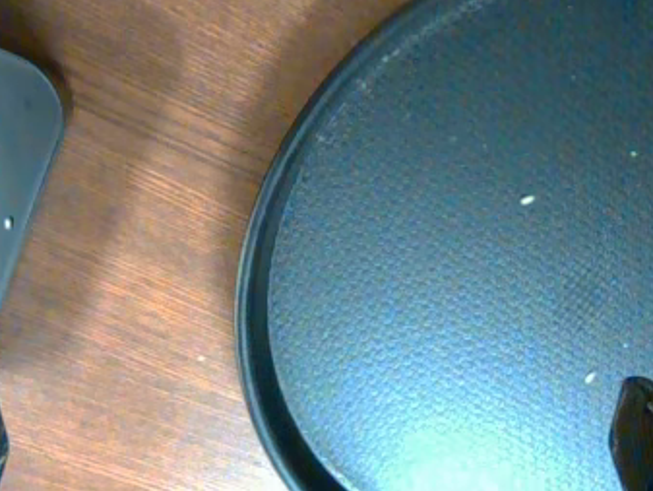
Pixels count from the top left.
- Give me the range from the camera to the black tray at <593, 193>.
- 32.1 cm
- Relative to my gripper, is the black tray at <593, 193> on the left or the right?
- right
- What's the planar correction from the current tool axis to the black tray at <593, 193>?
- right by 14.3 cm, then down by 6.9 cm
